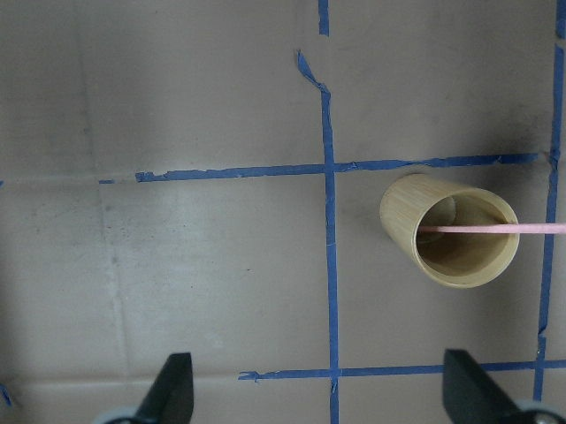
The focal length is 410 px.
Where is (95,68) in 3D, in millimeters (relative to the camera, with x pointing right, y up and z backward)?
(-199, 146, -422)

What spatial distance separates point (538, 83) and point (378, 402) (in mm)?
394

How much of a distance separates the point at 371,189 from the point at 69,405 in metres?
0.44

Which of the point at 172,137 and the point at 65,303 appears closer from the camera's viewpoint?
the point at 172,137

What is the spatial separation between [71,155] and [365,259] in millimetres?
339

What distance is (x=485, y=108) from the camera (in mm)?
423

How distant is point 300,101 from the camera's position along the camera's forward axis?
424 millimetres

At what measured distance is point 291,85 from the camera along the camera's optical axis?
1.383 feet

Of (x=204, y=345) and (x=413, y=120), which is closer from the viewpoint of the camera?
(x=413, y=120)

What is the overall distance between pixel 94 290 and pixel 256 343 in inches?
7.69

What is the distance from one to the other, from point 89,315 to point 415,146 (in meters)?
0.41

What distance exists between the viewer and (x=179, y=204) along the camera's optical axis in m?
0.45

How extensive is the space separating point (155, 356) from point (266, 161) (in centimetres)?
26.4

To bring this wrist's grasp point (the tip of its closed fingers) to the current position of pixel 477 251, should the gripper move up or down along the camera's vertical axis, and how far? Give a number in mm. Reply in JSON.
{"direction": "up", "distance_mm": 23}

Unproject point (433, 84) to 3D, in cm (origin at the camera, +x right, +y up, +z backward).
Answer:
(15.0, 12.9, -42.0)

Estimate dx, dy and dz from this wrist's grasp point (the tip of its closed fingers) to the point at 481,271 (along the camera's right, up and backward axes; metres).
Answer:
(0.144, 0.010, -0.168)

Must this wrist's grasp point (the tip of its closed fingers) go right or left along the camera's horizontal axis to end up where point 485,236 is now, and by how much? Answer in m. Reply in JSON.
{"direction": "right", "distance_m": 0.162}

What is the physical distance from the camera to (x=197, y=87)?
0.42 m

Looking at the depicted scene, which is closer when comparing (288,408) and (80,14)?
(80,14)

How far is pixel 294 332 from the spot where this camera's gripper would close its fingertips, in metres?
0.32

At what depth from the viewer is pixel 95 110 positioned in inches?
16.91

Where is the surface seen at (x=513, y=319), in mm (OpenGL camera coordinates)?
(256, -125, -464)

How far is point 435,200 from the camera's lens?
0.32 metres

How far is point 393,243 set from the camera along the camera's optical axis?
0.45 metres

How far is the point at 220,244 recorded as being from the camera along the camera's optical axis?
453 mm
